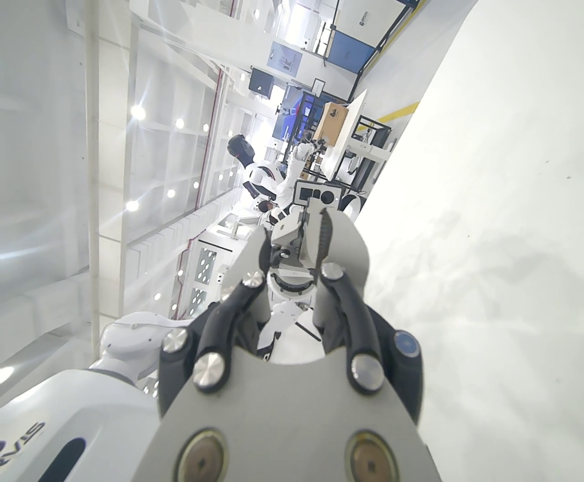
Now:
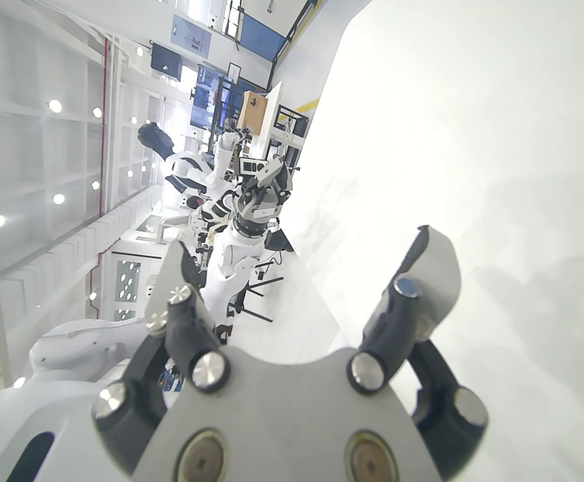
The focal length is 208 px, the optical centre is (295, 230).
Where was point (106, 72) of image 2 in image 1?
[217, 95]
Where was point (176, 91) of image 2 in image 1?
[265, 107]
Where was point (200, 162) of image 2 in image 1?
[274, 171]
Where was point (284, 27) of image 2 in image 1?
[375, 38]
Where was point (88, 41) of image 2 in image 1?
[208, 72]
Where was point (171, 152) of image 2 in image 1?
[251, 161]
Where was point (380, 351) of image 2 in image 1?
on the gripper
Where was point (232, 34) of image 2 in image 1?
[322, 52]
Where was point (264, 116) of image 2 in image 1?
[342, 127]
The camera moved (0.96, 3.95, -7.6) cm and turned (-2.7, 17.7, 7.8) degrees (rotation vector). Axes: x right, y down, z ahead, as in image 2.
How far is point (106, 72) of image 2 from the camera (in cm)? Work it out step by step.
In image 1: (217, 95)
Lens distortion: too large to triangulate
Estimated depth: about 374.6 cm
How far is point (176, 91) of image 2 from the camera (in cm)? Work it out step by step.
In image 1: (265, 107)
Lens distortion: small
Without the rotation = (265, 107) rotated by (2.7, -17.7, -7.8) degrees = (171, 89)
Parallax in x = 171 - 176 = -5 px, too small to triangulate
Estimated depth: about 425.1 cm
